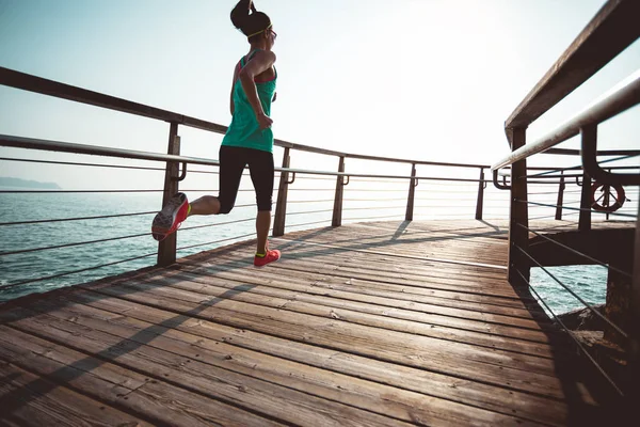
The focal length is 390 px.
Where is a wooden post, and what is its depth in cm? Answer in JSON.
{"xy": [518, 212], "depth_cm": 242.7}
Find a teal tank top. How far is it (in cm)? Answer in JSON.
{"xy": [248, 117], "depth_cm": 224.7}
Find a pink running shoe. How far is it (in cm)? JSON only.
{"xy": [170, 217], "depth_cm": 200.5}
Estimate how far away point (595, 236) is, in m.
3.47
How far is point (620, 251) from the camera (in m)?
3.38
